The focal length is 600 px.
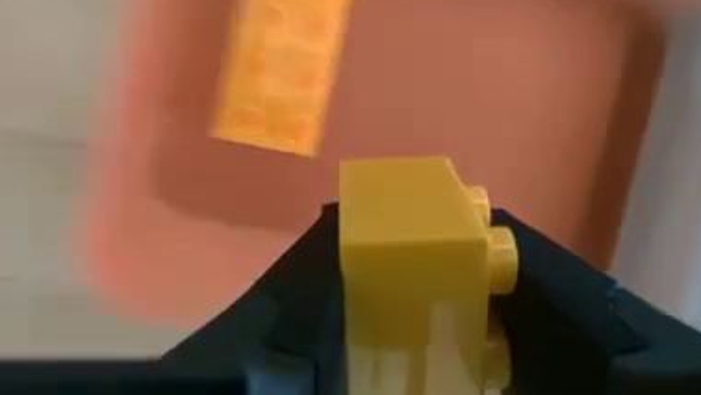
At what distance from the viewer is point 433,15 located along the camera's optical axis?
8.85 inches

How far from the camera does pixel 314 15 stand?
0.702ft

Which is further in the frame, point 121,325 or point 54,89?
point 121,325

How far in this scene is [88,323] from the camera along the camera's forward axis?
0.707 ft

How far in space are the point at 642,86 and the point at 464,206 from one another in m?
0.202

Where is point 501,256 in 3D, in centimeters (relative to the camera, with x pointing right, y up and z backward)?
(2.1, -0.8, -8.6)

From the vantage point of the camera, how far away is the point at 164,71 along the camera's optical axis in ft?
0.675

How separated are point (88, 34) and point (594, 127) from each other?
200 mm

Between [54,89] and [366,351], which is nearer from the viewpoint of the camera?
[366,351]

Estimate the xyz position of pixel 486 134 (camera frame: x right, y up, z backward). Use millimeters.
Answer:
(54, 25, -240)

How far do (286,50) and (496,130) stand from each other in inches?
3.51

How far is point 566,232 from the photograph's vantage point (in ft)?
0.851

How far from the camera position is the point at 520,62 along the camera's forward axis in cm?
23.7

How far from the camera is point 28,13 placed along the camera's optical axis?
7.55 inches

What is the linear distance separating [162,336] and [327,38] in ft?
0.405

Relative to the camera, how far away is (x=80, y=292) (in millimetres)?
213

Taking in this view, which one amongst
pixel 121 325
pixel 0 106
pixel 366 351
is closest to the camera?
pixel 366 351

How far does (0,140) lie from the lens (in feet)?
0.647

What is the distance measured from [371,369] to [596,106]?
0.201 metres

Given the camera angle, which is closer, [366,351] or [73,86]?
[366,351]

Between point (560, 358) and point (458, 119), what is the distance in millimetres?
173

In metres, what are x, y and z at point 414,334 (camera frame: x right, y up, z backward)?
(0.009, -0.019, -0.086)

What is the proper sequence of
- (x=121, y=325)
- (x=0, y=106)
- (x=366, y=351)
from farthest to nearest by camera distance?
(x=121, y=325) → (x=0, y=106) → (x=366, y=351)
